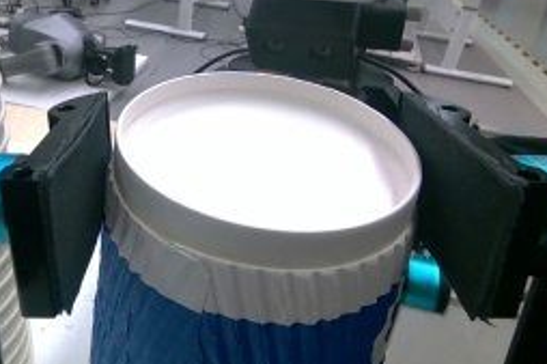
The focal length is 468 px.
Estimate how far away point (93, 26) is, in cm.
274.1
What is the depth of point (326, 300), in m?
0.07
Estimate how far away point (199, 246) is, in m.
0.07
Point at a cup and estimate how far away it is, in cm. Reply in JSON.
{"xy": [261, 218], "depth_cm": 7.6}
